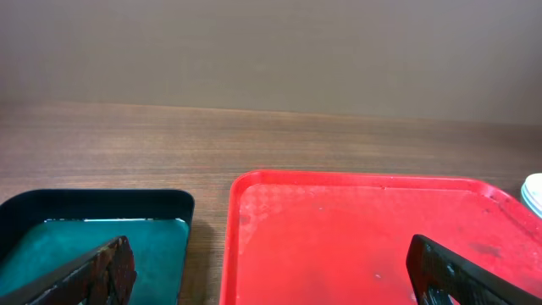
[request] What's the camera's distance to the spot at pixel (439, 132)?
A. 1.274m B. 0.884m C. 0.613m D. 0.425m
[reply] C
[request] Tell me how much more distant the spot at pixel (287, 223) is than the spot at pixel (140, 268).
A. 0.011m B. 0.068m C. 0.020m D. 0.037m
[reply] B
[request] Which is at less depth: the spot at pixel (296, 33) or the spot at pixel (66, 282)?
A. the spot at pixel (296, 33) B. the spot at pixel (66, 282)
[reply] B
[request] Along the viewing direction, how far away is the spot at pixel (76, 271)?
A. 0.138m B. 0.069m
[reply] B
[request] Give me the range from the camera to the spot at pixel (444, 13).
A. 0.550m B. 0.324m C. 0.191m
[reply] A
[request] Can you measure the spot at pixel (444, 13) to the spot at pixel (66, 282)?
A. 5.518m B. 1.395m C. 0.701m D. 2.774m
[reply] C
